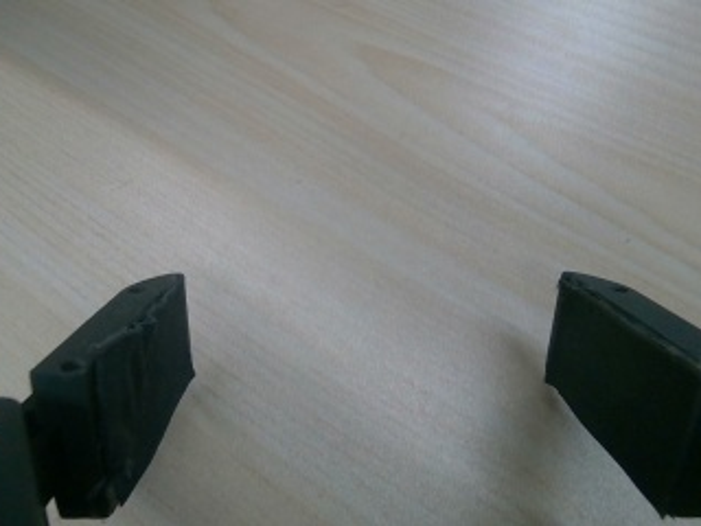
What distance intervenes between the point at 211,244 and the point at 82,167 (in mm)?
47

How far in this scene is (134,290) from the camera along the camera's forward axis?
80mm

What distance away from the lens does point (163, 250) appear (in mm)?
120

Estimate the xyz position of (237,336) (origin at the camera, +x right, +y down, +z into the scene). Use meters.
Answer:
(-0.027, 0.017, 0.111)

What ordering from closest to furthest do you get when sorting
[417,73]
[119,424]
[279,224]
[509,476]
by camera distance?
[119,424] → [509,476] → [279,224] → [417,73]

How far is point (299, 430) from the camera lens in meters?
0.102

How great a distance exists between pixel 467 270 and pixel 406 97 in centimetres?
6.0

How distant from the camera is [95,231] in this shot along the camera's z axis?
0.401ft

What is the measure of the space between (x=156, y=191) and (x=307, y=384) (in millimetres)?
68

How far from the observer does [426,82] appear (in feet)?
0.492

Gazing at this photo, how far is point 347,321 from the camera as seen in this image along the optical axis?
11.4 centimetres

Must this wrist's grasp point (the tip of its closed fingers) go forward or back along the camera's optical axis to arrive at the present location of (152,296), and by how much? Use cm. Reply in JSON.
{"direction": "back", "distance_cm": 3.5}

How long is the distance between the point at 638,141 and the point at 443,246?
0.069m

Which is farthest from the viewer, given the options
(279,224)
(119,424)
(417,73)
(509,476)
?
(417,73)

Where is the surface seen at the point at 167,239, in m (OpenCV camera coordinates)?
(-0.048, -0.006, 0.122)

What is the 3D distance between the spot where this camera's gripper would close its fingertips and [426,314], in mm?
16

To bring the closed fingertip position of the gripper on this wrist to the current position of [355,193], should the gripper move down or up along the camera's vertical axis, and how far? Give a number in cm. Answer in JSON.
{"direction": "up", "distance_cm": 2.5}

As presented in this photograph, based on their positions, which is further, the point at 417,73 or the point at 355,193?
the point at 417,73

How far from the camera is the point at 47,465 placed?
0.194ft

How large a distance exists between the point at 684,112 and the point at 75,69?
7.49 inches

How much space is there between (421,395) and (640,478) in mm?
44

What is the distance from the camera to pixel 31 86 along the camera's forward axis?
0.477 ft

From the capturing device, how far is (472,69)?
0.502 ft

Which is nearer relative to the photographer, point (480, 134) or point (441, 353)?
point (441, 353)

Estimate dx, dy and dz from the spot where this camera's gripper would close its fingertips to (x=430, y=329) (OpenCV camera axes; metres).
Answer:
(0.016, 0.009, 0.000)

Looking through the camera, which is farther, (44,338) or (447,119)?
(447,119)

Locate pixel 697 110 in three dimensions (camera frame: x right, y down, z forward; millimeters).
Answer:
(104, -46, 148)
